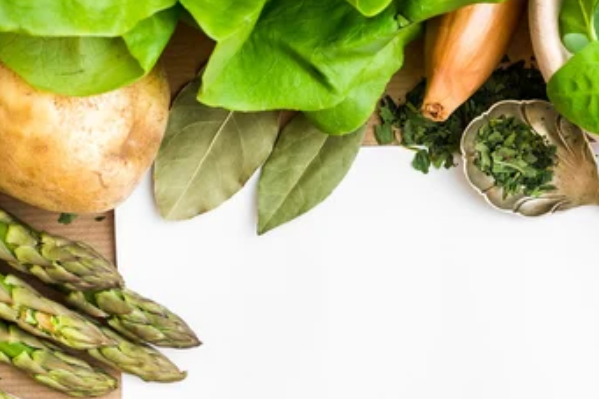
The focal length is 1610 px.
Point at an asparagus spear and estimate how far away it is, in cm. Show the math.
Location: (136, 317)
Opposite edges: (67, 294), (201, 343)
Apparent size = √((201 - 67)² + (343 - 294)²) = 143 px
Real size ≈ 4.8 cm
Distance = focal length · real size / apparent size = 1610 · 4.8 / 143 = 54.0 cm
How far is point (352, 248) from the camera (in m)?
0.56
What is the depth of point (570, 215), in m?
0.55
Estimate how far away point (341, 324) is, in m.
0.56
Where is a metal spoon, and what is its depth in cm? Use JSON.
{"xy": [596, 192], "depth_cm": 54.3}
